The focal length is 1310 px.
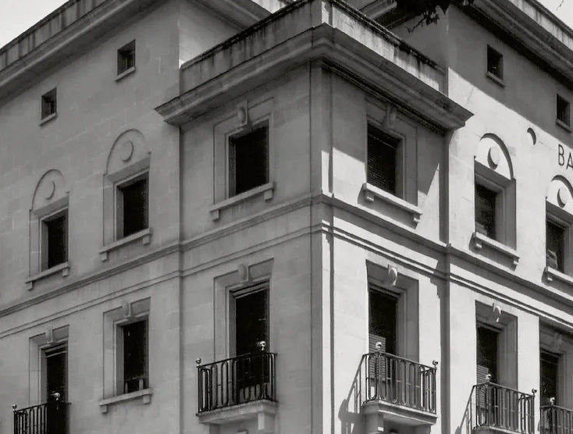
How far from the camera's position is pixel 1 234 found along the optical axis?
33.1m

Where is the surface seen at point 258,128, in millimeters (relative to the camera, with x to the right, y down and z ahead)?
(-556, -1771, 26346)

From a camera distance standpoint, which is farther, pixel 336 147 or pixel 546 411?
pixel 546 411

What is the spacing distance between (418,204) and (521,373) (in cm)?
483

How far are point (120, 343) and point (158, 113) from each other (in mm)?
5089

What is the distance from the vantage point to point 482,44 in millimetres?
29700

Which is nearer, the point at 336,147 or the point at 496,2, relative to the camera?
the point at 336,147

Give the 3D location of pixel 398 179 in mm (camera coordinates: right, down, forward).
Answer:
(2302, -758, 26966)

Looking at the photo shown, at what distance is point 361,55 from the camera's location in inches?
996

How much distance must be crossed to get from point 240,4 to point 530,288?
30.1ft

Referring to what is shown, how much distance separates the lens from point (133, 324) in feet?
93.1

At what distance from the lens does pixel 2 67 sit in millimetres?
33648

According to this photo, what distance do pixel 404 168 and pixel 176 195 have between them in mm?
4791

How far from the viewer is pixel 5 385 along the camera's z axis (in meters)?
31.8

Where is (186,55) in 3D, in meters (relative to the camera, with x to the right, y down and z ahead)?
(-2.14, -3.48, 28.37)

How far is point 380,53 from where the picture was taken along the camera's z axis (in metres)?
25.9

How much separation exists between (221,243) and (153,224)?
240 centimetres

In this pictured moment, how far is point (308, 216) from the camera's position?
964 inches

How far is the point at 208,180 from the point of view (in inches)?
1058

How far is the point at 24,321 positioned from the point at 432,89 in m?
11.6
